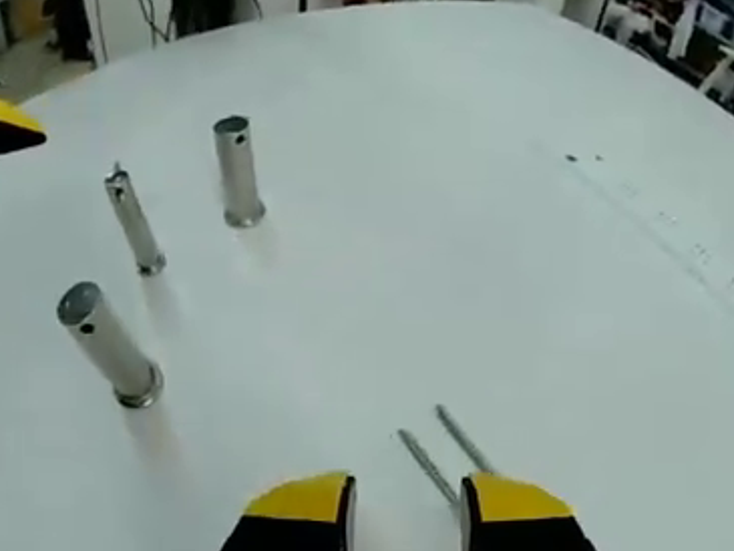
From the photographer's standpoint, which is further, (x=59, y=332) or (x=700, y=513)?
(x=59, y=332)

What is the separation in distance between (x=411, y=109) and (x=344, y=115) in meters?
0.061

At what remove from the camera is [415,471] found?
0.161m

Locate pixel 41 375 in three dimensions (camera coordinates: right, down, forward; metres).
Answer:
(-0.174, 0.051, 0.173)

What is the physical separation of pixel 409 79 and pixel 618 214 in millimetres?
246

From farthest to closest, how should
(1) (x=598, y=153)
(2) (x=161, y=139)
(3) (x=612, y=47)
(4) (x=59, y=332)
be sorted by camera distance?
(3) (x=612, y=47) → (1) (x=598, y=153) → (2) (x=161, y=139) → (4) (x=59, y=332)

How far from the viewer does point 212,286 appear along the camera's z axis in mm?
218

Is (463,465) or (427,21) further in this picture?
(427,21)

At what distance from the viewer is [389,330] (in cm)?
20.7

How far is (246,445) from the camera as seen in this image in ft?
0.539

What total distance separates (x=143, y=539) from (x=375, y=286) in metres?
0.168

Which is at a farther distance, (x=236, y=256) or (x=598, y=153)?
(x=598, y=153)

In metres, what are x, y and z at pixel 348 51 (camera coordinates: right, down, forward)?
(-0.024, -0.264, 0.452)

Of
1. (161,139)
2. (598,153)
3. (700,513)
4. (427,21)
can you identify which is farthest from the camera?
(427,21)

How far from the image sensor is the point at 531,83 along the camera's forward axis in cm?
43.7

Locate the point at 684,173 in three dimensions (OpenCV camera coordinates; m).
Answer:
(0.330, -0.110, 0.346)

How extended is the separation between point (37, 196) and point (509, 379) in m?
0.364

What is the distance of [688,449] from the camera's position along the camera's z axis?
16.3 cm

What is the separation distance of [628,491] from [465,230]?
17.7 centimetres

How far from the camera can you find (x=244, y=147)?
21.0cm

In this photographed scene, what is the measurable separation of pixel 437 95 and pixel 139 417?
1.194 ft

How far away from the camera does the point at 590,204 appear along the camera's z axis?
11.32 inches

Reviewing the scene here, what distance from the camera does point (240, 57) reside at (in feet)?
1.421
